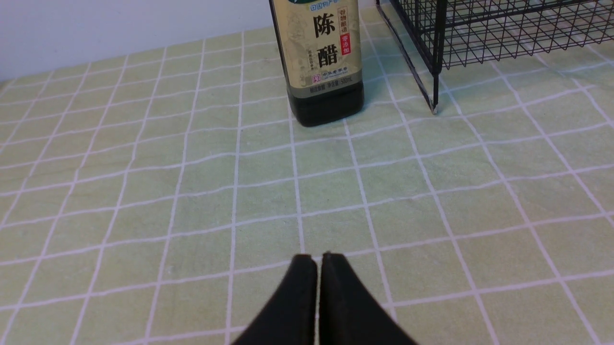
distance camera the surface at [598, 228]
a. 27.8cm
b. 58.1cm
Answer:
a. 27.8cm
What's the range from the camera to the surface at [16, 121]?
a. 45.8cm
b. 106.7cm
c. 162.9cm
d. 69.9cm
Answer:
a. 45.8cm
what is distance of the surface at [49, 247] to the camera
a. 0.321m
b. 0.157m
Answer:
a. 0.321m
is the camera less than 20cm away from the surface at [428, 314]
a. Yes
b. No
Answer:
b. No
